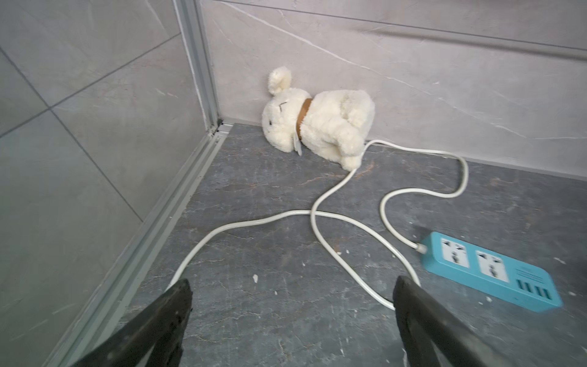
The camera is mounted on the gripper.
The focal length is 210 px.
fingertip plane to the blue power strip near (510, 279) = 13 centimeters.
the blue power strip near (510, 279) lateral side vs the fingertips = Right.
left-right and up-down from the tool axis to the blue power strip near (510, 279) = Right 30 centimeters, then down 16 centimeters.
